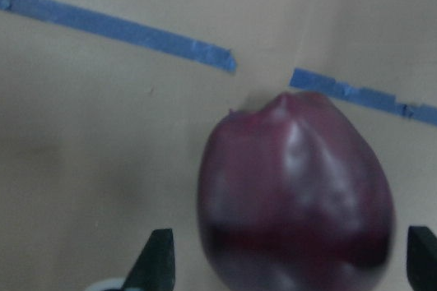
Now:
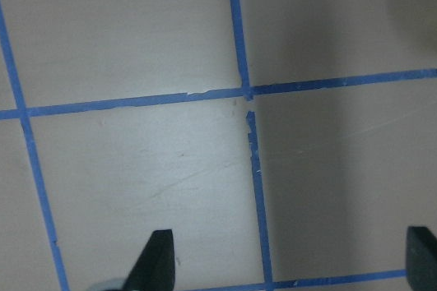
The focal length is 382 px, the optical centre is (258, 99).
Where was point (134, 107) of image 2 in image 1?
out of view
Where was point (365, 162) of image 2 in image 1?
[12, 207]
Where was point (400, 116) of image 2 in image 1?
[121, 128]
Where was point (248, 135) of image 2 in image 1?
out of view
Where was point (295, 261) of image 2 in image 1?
out of view
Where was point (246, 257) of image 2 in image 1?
out of view
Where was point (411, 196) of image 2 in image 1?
out of view
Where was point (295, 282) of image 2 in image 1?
out of view
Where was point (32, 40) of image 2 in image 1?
out of view
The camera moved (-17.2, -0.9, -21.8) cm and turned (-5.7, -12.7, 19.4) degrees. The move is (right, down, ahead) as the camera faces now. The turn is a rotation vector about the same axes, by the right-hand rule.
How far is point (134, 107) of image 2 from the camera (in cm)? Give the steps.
Match in image 1: out of view, so can't triangulate
Estimated depth ~ 40.6 cm
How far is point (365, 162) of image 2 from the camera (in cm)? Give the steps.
Match in image 1: (12, 207)
Lens distortion: small
Without the rotation = (12, 207) rotated by (5.7, 12.7, -19.4) degrees = (158, 212)
Parallax in x = 158 - 365 = -207 px
Pixels from centre = 158 - 258 = -100 px
Depth = (focal length * move right - pixels from centre * move ahead) / parallax = (382 * (-17.2) - (-100) * (-21.8)) / (-207) = (-6570.4 - 2180) / (-207) = -8750.4 / (-207) = 42.3 cm
